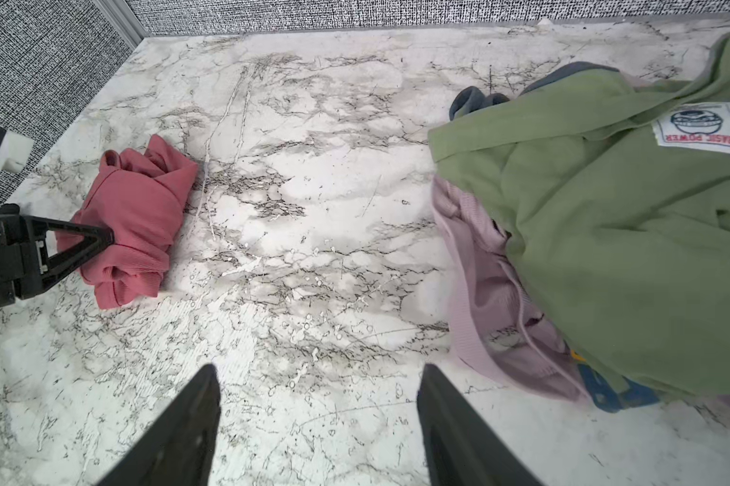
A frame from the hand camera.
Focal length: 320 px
How far away from the fingertips is the olive-green garment located at x=644, y=232 (centimetres)? Just the number.

19.4

Relative to the gripper's current aim, how far over and up or down is the white label located at x=698, y=127 (centimetres)? Just the number. Use signs: + is left and down.

-23.8, -3.6

lateral delta fingertips to the cloth located at x=139, y=218
Give it in centimetres. Just the number. Count left as positive.

20.1

Along the direction of approach, how far does the cloth located at x=139, y=218 lie ahead of the tips (centimetres)? Just the number.

25.5

What is the projected distance from the fingertips to the white label located at x=698, y=127 along the approach direction (centimetres)? Just the number.

13.3

